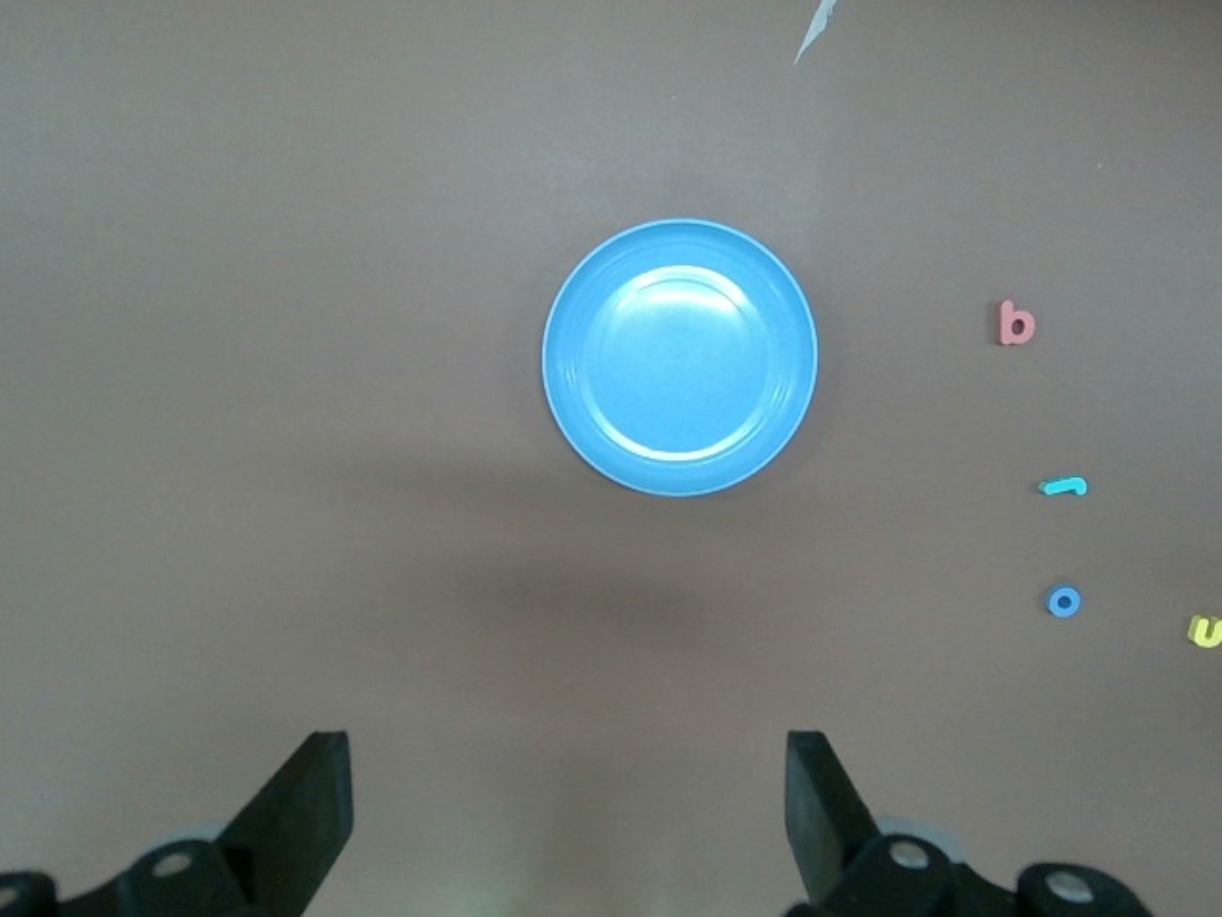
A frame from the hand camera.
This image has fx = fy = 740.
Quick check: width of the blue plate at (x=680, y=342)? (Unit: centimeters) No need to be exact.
20 cm, roughly.

